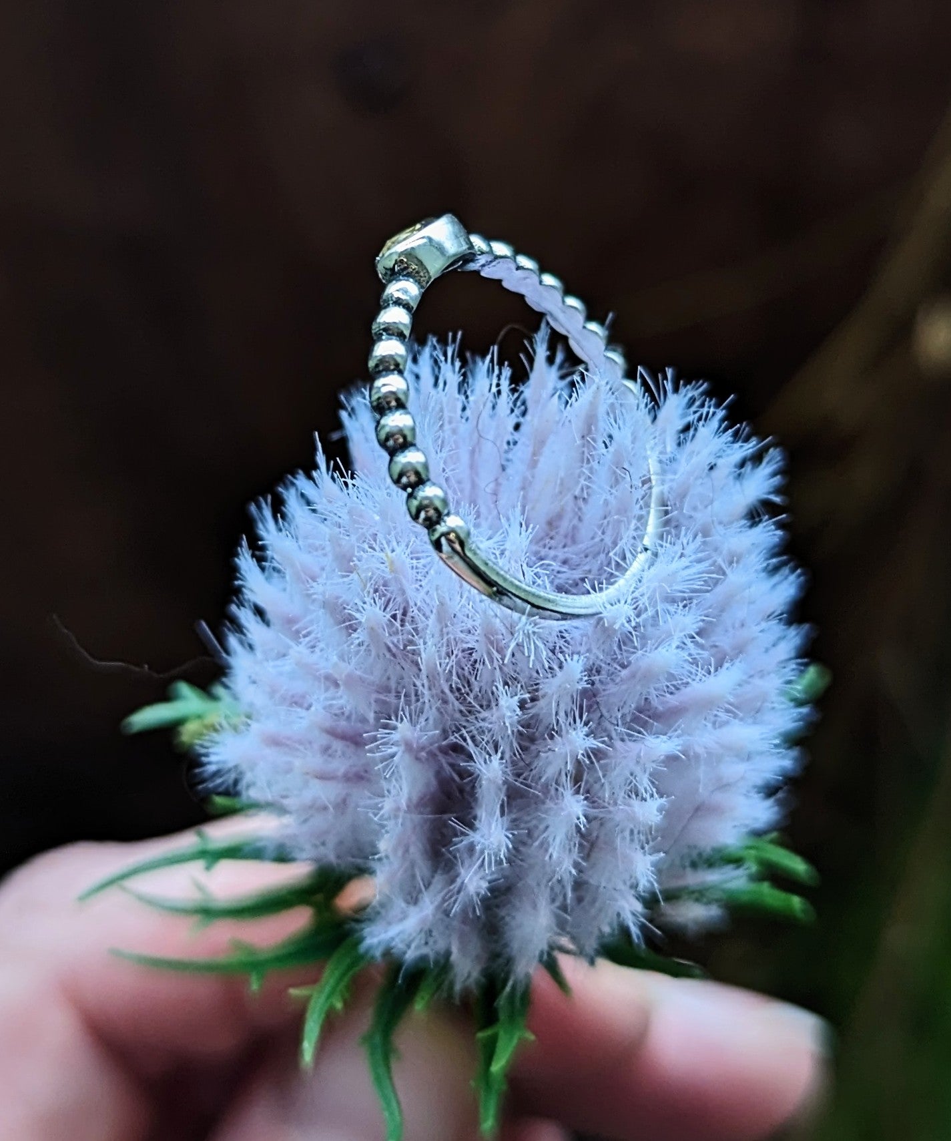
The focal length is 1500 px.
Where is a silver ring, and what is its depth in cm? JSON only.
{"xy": [399, 423], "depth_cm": 7.2}
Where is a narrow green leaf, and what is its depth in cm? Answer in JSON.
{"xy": [255, 956], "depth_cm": 8.6}
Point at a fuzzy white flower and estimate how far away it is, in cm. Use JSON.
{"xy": [500, 696], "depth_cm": 7.7}
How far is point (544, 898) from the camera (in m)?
0.079
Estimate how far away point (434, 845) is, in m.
0.081
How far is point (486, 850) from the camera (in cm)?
7.7
